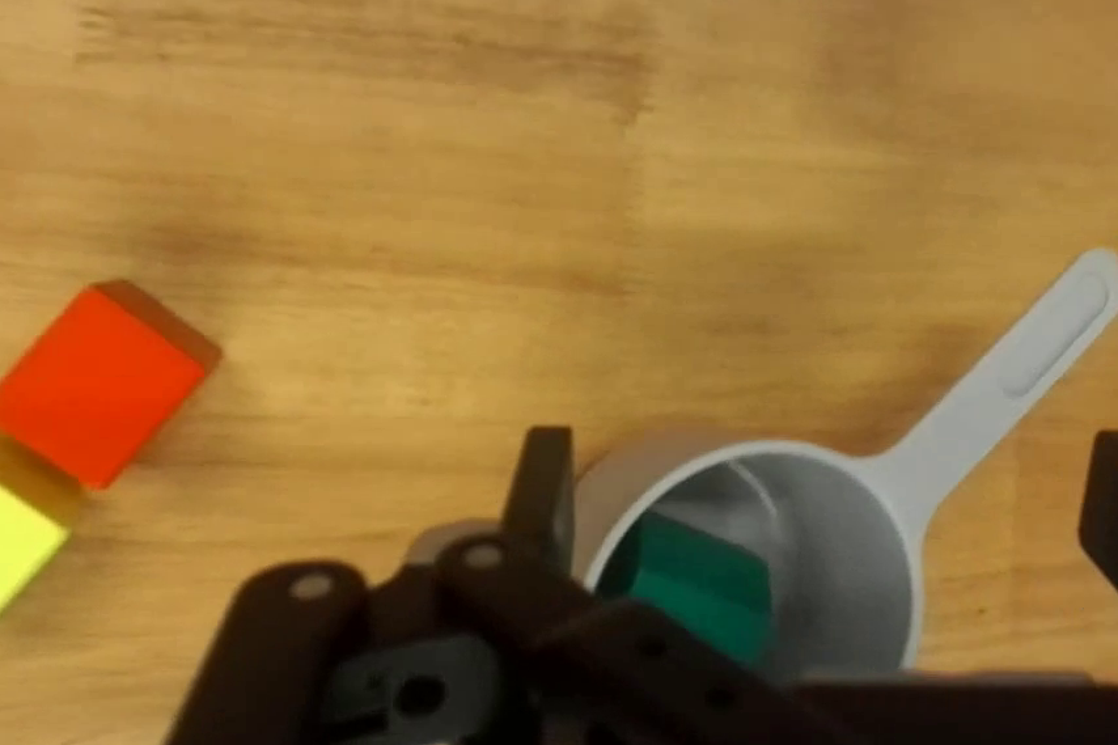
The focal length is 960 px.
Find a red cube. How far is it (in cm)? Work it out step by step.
Pixel: (97, 385)
Opposite edges: (44, 332), (155, 431)
Size in pixels = sqrt((155 - 44)^2 + (431 - 332)^2) = 149 px
True size ≈ 2.8 cm
Distance = focal length * true size / size in pixels = 960 * 2.8 / 149 = 18.0 cm
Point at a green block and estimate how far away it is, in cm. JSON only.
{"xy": [703, 587], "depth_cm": 23.2}
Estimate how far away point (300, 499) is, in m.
0.24
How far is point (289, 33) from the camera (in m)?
0.23
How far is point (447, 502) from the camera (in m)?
0.25
